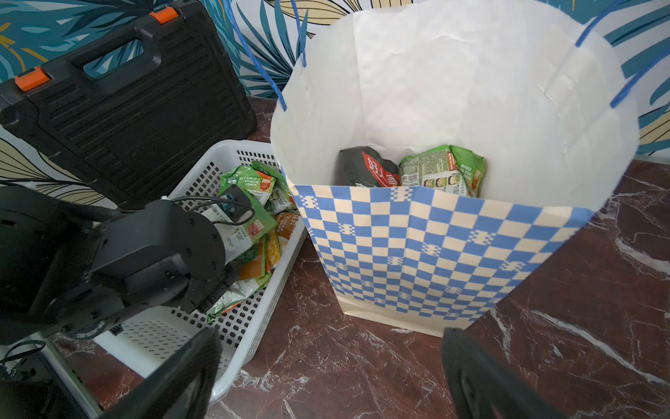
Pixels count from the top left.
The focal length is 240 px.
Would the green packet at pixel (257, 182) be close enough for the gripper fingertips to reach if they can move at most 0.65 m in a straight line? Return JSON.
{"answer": true}
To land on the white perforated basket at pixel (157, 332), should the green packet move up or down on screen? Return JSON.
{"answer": "down"}
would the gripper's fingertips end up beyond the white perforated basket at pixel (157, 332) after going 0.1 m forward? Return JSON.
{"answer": false}
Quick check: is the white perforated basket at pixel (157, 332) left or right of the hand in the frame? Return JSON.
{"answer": "left"}
